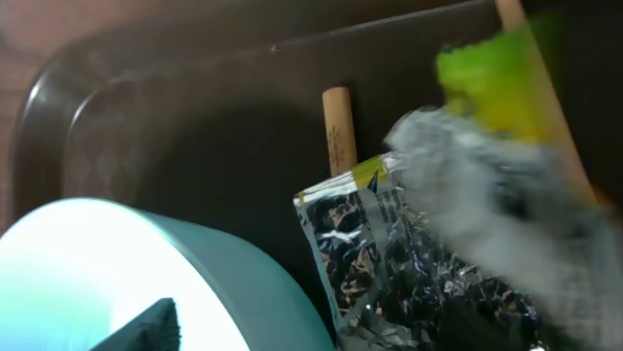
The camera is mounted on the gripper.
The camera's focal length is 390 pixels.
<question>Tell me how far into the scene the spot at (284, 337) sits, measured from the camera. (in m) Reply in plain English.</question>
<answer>Roughly 0.08 meters.</answer>
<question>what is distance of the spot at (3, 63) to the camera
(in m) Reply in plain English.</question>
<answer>It's about 0.21 meters away.</answer>
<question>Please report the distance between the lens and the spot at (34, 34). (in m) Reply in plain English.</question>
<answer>The depth is 0.19 meters.</answer>
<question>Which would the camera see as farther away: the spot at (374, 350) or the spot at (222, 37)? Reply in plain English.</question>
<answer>The spot at (222, 37), I'd say.</answer>
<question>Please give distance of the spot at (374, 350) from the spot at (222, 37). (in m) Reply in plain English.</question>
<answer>~0.11 meters</answer>
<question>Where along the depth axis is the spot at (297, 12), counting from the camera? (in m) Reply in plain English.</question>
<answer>Roughly 0.12 meters from the viewpoint.</answer>
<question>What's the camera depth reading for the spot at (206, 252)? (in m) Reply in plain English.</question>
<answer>Estimated at 0.08 meters.</answer>
